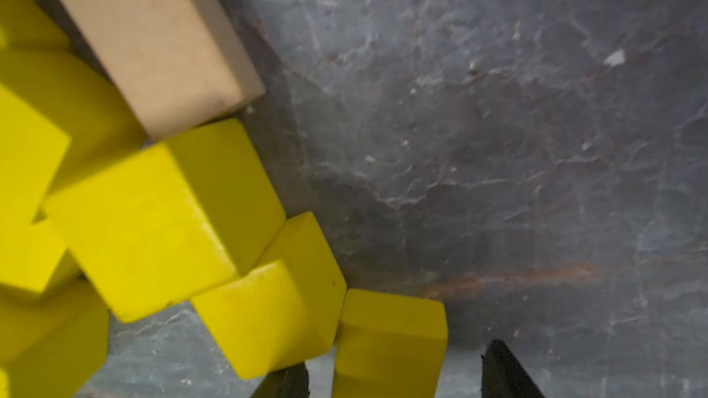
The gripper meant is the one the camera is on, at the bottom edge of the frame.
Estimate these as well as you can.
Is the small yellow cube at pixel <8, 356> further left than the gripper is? Yes.
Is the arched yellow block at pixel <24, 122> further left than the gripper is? Yes.
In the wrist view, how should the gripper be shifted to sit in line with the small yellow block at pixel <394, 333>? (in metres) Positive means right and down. 0.000, -0.014
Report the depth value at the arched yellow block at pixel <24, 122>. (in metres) 0.068
